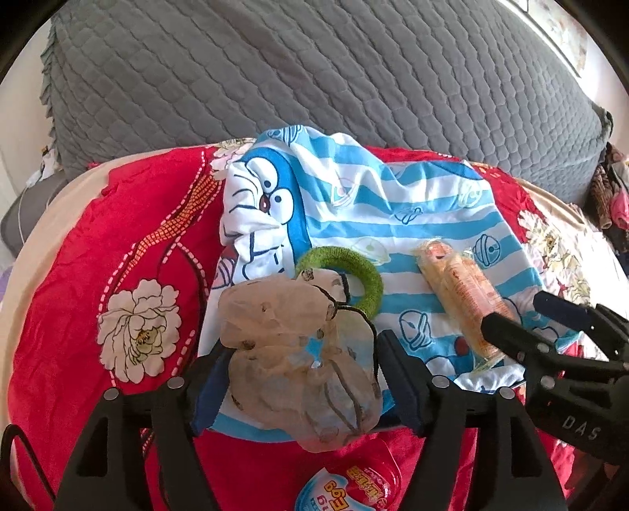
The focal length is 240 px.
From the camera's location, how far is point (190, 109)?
13.45 inches

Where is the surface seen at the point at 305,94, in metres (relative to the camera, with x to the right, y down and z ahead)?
(-0.010, -0.322, 0.362)

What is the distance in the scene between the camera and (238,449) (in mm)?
128

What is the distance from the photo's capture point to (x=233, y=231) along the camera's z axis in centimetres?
16.9

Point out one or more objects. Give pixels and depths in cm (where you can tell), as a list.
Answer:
- rumpled beige pouch [298, 361]: 9.6 cm
- fuzzy green ring [355, 271]

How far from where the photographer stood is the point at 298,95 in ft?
1.186

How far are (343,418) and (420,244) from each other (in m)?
0.203

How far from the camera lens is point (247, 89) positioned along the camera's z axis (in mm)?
339

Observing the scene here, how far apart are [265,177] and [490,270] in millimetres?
254

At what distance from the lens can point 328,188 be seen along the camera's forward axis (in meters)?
0.217

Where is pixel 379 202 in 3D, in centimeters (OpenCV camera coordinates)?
(7.1, -7.0, 23.8)

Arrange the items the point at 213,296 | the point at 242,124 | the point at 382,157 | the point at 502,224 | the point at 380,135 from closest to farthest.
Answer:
the point at 213,296
the point at 502,224
the point at 382,157
the point at 242,124
the point at 380,135

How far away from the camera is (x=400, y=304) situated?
0.196 m

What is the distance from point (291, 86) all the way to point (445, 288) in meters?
0.414

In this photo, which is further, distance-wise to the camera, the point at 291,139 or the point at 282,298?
the point at 291,139

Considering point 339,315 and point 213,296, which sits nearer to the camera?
point 339,315

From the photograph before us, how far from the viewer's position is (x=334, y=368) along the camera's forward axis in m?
0.097

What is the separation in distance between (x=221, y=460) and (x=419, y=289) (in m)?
0.215
